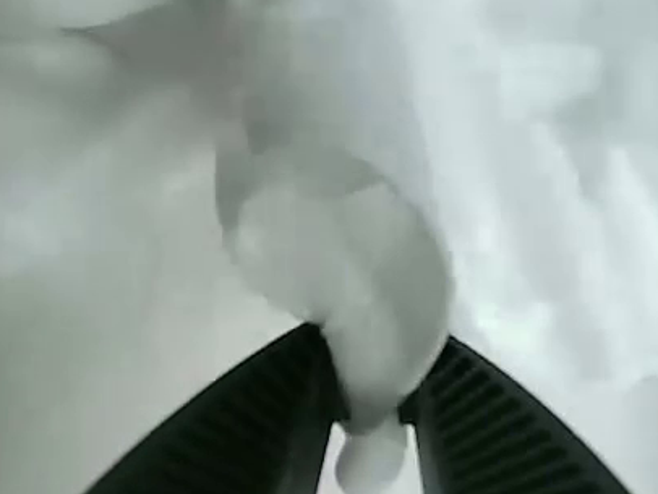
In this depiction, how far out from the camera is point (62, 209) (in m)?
0.17

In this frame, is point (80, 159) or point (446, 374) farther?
point (80, 159)

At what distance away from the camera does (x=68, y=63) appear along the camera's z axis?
0.16 meters

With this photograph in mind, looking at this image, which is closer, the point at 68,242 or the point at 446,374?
the point at 446,374

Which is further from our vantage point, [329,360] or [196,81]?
[196,81]

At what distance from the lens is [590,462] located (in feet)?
0.31

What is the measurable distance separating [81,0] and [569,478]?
13.0cm

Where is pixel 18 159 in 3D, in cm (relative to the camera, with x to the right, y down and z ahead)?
(-6.7, -1.9, 16.4)

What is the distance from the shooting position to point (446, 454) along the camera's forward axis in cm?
9.9

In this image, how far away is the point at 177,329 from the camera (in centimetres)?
18.4

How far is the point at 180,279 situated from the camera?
180mm

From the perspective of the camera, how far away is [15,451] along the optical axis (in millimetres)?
197

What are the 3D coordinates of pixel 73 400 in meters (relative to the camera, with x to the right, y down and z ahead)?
(-0.063, 0.038, 0.192)

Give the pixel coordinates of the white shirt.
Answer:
(349, 242)

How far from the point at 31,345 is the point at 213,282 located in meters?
0.05

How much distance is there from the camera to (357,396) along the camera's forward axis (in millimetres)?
127

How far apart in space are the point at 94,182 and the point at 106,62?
2.6 cm

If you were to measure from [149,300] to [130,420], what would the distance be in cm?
3.4
